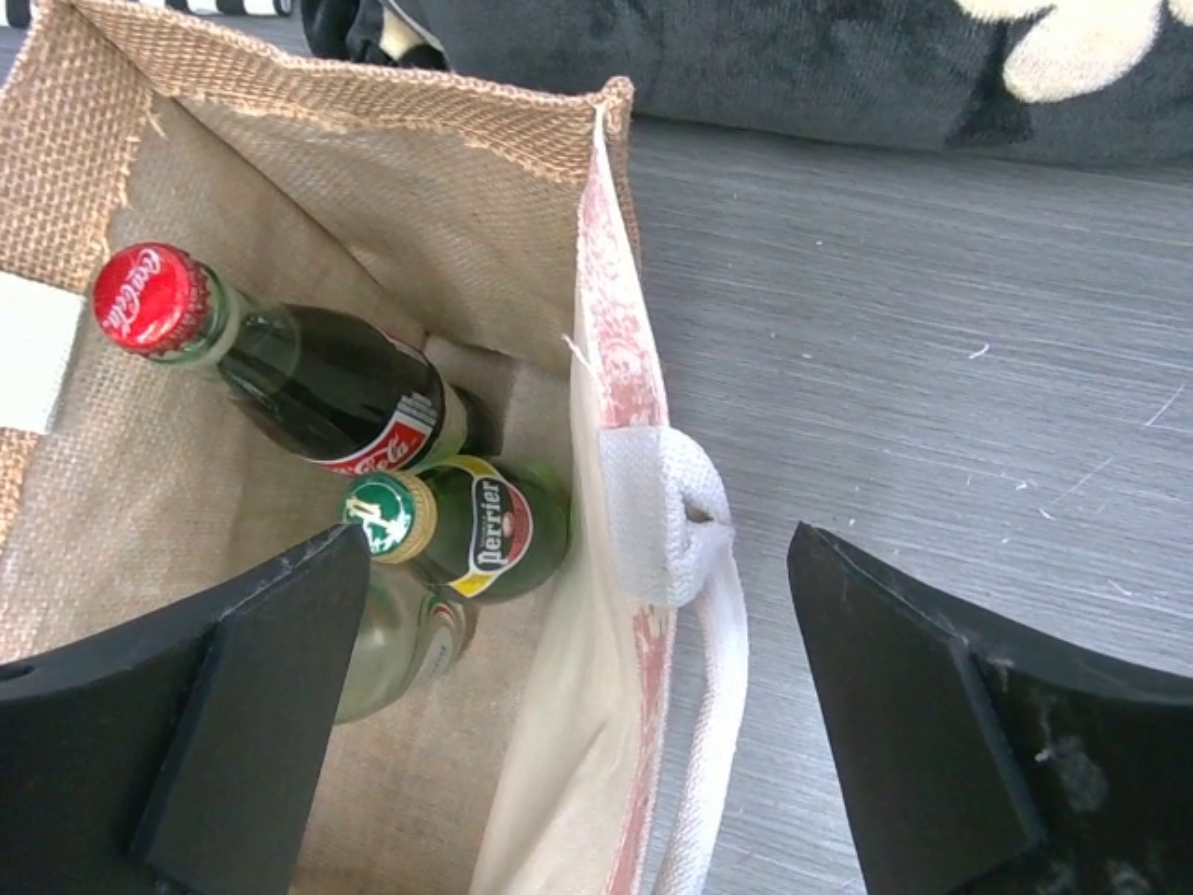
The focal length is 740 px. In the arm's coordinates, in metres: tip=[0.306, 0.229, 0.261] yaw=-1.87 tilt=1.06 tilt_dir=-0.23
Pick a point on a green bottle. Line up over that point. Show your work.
Green bottle: at (478, 523)
Spot straight below the gripper: (594, 551)
Error right in the picture ~ -0.052 m
Error up in the picture ~ 0.015 m
Picture right, in the arm's axes = (cos(yaw), sin(yaw)) = (cos(-1.87), sin(-1.87)) = (-0.295, -0.956)
Picture up, in the arm's axes = (-sin(yaw), cos(yaw)) = (0.956, -0.295)
Move = error right * picture right + error up * picture up = -0.052 * (-0.295, -0.956) + 0.015 * (0.956, -0.295) = (0.030, 0.045) m
Goal = tip + move = (0.306, 0.229) + (0.030, 0.045) = (0.336, 0.274) m
Distance to move = sqrt(0.030**2 + 0.045**2) = 0.054 m
Lined up before moving (within 0.02 m)? 0.054 >= 0.02, so no
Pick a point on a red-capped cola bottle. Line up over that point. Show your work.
Red-capped cola bottle: at (345, 396)
Spot straight below the gripper: (594, 551)
Error right in the picture ~ -0.088 m
Error up in the picture ~ 0.054 m
Picture right, in the arm's axes = (cos(yaw), sin(yaw)) = (cos(-1.87), sin(-1.87)) = (-0.295, -0.956)
Picture up, in the arm's axes = (-sin(yaw), cos(yaw)) = (0.956, -0.295)
Move = error right * picture right + error up * picture up = -0.088 * (-0.295, -0.956) + 0.054 * (0.956, -0.295) = (0.078, 0.068) m
Goal = tip + move = (0.306, 0.229) + (0.078, 0.068) = (0.384, 0.297) m
Distance to move = sqrt(0.078**2 + 0.068**2) = 0.103 m
Lined up before moving (within 0.02 m)? 0.103 >= 0.02, so no
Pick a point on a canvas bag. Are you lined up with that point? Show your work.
Canvas bag: at (450, 209)
Spot straight below the gripper: (594, 551)
Error right in the picture ~ -0.052 m
Error up in the picture ~ 0.116 m
Picture right, in the arm's axes = (cos(yaw), sin(yaw)) = (cos(-1.87), sin(-1.87)) = (-0.295, -0.956)
Picture up, in the arm's axes = (-sin(yaw), cos(yaw)) = (0.956, -0.295)
Move = error right * picture right + error up * picture up = -0.052 * (-0.295, -0.956) + 0.116 * (0.956, -0.295) = (0.126, 0.015) m
Goal = tip + move = (0.306, 0.229) + (0.126, 0.015) = (0.432, 0.244) m
Distance to move = sqrt(0.126**2 + 0.015**2) = 0.127 m
Lined up (within 0.02 m)? 0.127 >= 0.02, so no
